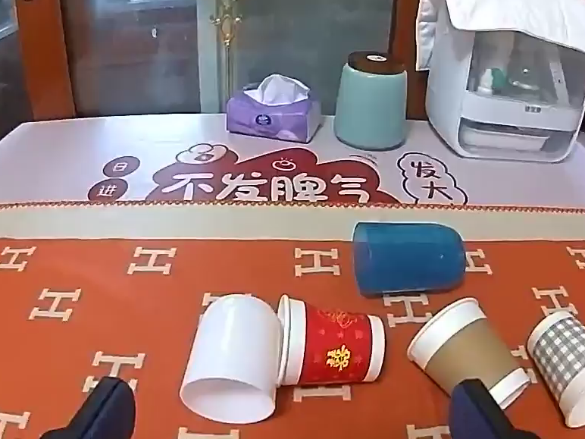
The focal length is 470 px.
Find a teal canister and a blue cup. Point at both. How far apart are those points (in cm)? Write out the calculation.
Teal canister: at (370, 101), depth ≈ 66.1 cm
Blue cup: at (408, 257), depth ≈ 43.0 cm
Offset in the image plane ≈ 22.6 cm
Depth offset = 66.1 - 43.0 = 23.1 cm
Total distance = √(offset in the image plane² + depth offset²) = √(22.6² + 23.1²) = 32.3 cm
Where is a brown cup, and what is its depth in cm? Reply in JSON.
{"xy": [469, 355], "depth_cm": 32.4}
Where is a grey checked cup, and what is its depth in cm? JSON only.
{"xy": [579, 367], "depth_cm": 31.0}
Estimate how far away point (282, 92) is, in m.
0.706
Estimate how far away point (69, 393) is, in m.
0.341
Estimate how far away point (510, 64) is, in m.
0.625
